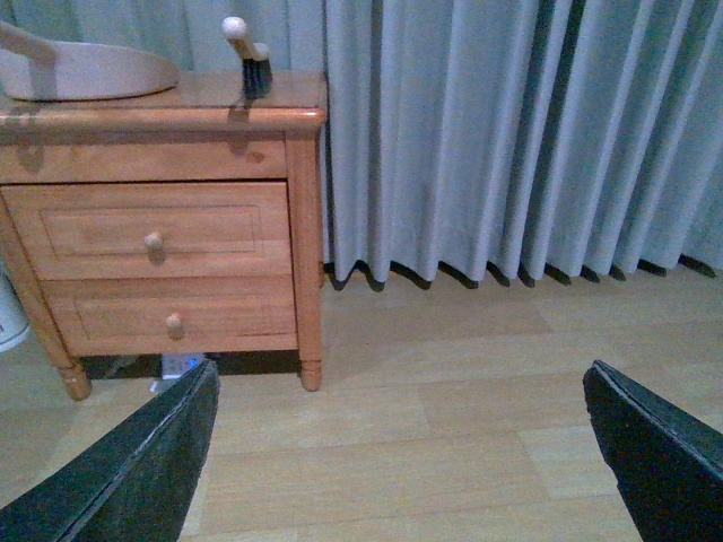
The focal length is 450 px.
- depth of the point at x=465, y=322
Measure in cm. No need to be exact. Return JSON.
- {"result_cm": 106}
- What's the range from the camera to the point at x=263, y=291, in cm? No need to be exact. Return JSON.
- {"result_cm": 71}
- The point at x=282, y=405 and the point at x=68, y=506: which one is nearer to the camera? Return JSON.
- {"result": "point at x=68, y=506"}
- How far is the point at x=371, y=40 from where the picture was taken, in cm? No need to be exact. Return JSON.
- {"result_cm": 84}
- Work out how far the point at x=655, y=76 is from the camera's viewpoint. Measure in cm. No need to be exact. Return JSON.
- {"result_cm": 87}
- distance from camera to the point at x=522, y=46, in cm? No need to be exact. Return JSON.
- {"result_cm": 84}
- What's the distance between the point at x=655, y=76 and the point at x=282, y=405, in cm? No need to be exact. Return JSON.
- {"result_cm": 96}
